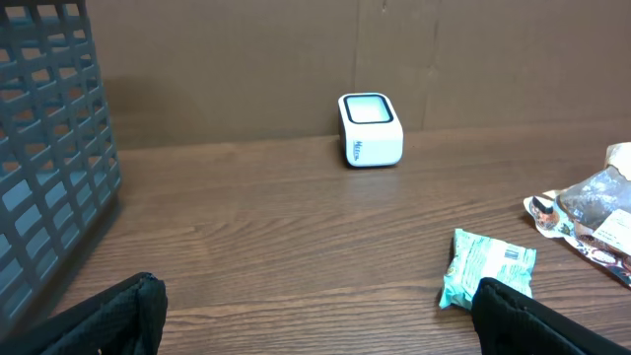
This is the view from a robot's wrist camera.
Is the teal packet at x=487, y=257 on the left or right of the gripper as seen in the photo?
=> right
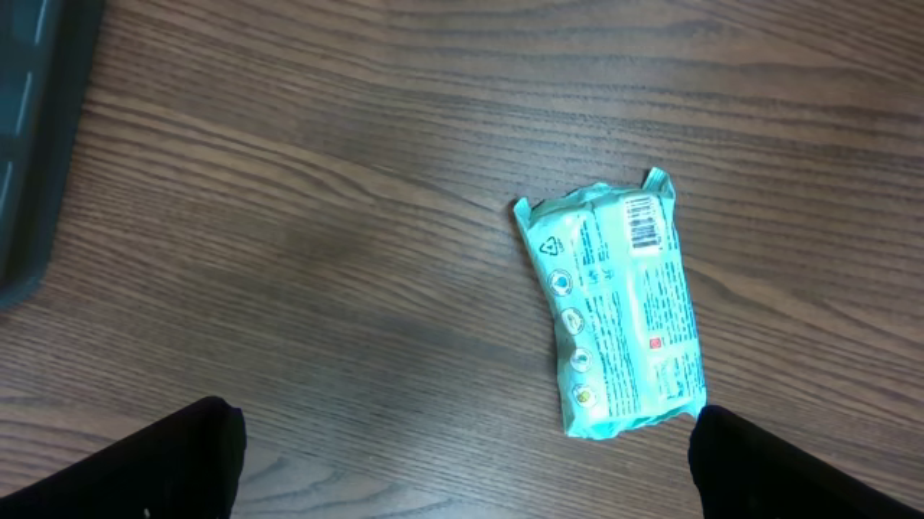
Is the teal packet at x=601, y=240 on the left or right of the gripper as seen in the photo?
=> right
